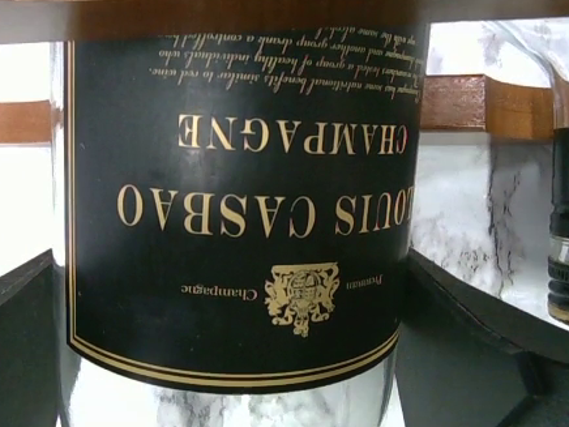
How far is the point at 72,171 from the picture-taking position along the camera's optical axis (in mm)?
88

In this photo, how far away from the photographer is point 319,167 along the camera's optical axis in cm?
8.3

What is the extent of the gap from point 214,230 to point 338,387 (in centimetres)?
4.1

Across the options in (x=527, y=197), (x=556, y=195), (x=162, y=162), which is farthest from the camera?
(x=527, y=197)

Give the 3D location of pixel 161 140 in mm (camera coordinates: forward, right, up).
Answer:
(79, -19, 11)

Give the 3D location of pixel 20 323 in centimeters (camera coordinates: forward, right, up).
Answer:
(8.4, -4.4, -1.8)

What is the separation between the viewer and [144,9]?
6.0 cm

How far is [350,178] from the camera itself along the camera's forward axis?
8.7cm

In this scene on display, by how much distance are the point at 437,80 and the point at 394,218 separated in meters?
0.057

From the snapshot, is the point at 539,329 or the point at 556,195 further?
the point at 556,195

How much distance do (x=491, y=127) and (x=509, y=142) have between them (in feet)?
0.121

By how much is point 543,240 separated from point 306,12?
0.140m

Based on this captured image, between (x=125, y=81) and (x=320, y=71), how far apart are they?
0.031 m

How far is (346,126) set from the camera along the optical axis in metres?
0.084

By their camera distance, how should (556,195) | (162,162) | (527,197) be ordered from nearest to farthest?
(162,162) < (556,195) < (527,197)

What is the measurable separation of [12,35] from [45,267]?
0.177 ft

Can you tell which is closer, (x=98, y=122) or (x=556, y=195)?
(x=98, y=122)

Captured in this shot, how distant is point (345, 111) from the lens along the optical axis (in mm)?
83

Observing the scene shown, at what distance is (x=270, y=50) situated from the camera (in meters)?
0.076

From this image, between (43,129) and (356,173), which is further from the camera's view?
(43,129)

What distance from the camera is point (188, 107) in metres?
0.078

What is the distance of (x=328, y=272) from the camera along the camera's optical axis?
8.8 cm

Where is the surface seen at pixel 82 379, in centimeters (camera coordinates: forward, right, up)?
(9.8, -3.9, -3.2)
